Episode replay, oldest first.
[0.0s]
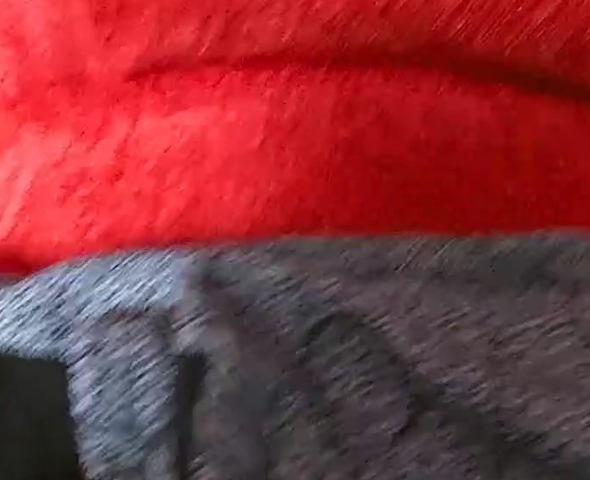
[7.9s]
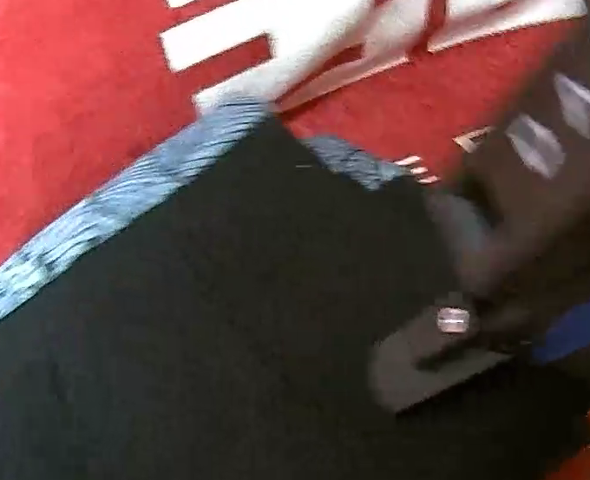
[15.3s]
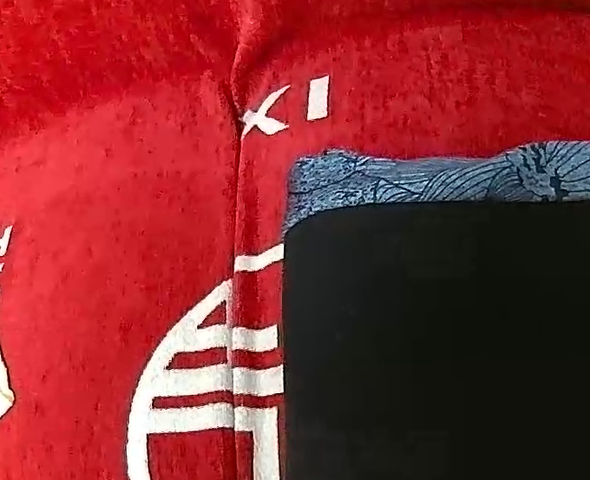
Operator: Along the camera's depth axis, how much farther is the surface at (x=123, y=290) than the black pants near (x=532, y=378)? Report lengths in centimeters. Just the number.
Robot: 15.3
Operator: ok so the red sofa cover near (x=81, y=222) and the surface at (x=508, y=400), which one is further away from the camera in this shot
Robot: red sofa cover near (x=81, y=222)
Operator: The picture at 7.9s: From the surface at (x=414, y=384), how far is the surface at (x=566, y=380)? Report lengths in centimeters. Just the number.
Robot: 5.5
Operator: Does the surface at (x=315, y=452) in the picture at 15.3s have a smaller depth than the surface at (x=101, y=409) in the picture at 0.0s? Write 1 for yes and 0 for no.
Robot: 0
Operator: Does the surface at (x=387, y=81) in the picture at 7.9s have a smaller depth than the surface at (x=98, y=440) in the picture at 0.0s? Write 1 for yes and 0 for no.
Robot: 0
